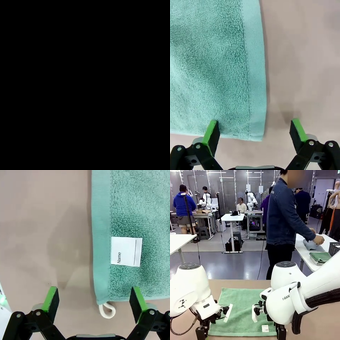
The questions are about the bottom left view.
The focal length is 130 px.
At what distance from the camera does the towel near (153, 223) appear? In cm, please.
11.9 cm
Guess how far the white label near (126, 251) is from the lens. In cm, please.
13.1 cm
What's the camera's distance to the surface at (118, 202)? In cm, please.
11.4 cm
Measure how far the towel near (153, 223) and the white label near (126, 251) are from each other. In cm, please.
4.2 cm
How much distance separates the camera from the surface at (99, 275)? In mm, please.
144 mm
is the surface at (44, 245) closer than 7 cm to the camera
no
